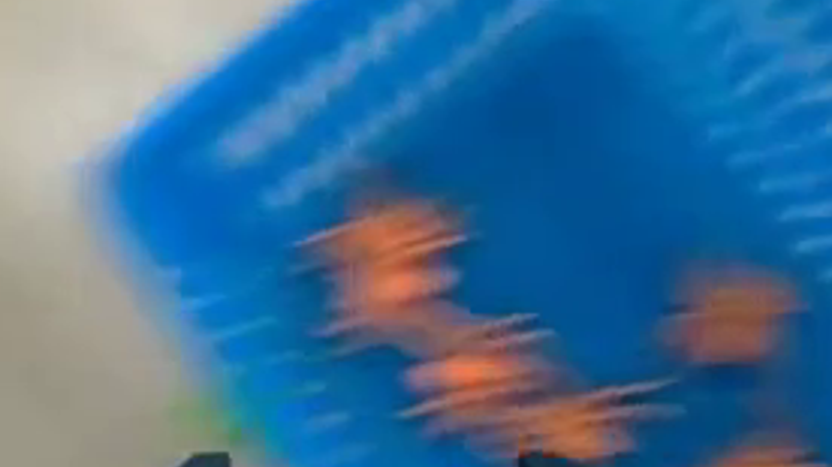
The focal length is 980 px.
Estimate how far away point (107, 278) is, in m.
0.223
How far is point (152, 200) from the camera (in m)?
0.166
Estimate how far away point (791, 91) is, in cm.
17.2
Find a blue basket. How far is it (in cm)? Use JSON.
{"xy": [589, 55], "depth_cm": 20.3}
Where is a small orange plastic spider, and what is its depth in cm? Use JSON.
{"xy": [474, 381], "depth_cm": 20.0}
